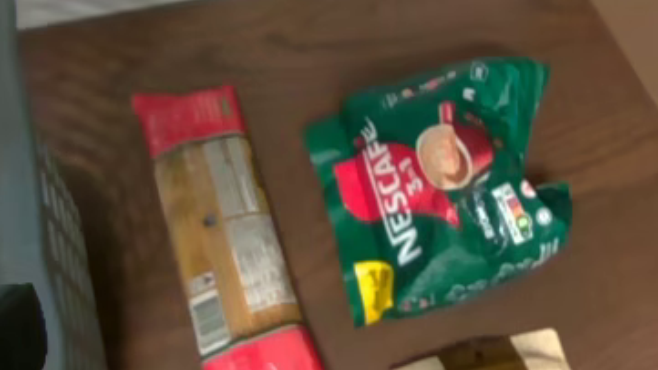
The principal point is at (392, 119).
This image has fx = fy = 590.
The camera defines the axes x forward, y left, z up. What's the position of the packet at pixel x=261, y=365 relative to it in meters?

(0.449, 0.099, -0.187)

